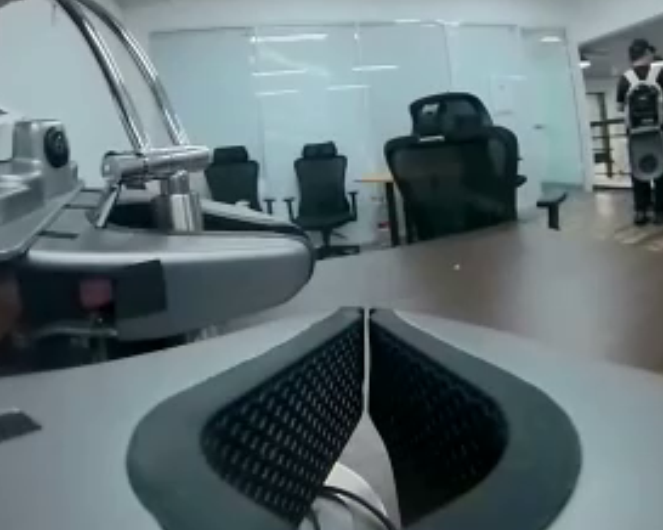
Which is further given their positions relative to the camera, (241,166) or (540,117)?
(540,117)

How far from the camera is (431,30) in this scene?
3.339 metres

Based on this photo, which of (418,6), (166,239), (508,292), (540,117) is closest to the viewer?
(166,239)

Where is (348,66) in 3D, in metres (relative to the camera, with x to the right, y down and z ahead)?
(0.143, -1.990, 3.344)

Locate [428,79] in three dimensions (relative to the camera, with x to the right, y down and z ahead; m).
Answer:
(1.054, -1.970, 3.503)

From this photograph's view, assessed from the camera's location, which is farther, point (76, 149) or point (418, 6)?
point (418, 6)

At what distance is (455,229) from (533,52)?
13.001ft

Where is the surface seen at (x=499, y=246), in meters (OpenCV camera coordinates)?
(0.373, -0.025, 0.788)

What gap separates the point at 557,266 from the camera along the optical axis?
0.624 m

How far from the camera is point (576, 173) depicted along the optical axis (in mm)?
4203

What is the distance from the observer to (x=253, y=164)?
333.8 centimetres

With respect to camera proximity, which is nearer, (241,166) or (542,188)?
(241,166)

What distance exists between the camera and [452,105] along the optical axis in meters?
1.084

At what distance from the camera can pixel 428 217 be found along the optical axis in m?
1.346

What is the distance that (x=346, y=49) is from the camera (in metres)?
3.284

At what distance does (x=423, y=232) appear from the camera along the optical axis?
1410mm

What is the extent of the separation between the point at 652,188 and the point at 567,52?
2.433 m

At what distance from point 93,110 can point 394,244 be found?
2.809 m

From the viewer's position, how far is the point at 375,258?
83.5 cm

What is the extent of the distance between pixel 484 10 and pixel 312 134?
2.621 metres

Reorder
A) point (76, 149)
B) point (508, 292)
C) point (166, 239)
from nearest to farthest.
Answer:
point (166, 239)
point (508, 292)
point (76, 149)

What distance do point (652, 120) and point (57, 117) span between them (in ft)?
14.699

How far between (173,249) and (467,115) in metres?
1.170
